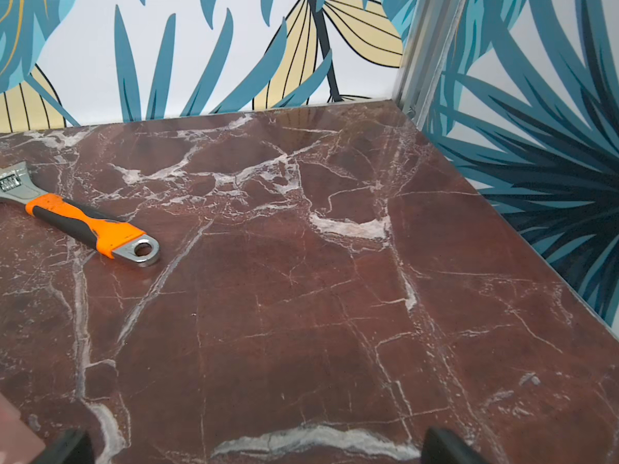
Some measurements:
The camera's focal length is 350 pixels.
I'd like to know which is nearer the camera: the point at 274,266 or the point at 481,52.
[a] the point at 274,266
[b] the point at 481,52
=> a
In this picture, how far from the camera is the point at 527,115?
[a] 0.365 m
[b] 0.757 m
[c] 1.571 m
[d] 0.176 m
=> a
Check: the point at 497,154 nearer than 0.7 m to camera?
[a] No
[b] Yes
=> b
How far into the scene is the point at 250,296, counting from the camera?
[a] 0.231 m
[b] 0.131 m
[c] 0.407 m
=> a
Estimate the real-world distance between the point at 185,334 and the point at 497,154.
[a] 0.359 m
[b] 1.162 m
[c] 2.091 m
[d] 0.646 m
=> a
